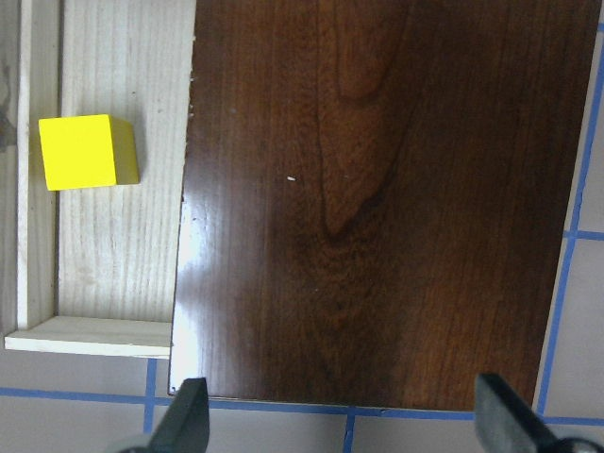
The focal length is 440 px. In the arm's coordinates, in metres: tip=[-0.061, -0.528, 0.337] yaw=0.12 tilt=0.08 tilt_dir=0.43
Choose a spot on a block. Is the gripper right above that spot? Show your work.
Block: pixel (88, 150)
Spot straight below the gripper: (311, 298)
Offset right in the picture ≈ -0.150 m
Offset up in the picture ≈ 0.101 m
Picture right, in the arm's axes = (cos(yaw), sin(yaw)) = (cos(0.12), sin(0.12)) = (0.993, 0.120)
Picture up, in the arm's axes = (-sin(yaw), cos(yaw)) = (-0.120, 0.993)
Move = offset right · picture right + offset up · picture up = -0.150 · (0.993, 0.120) + 0.101 · (-0.120, 0.993) = (-0.161, 0.082) m
Target = tip + move = (-0.061, -0.528) + (-0.161, 0.082) = (-0.222, -0.446) m
Length of the move = √((-0.161)² + 0.082²) = 0.181 m
Lined up (within 0.02 m)? 0.181 ≥ 0.02, so no
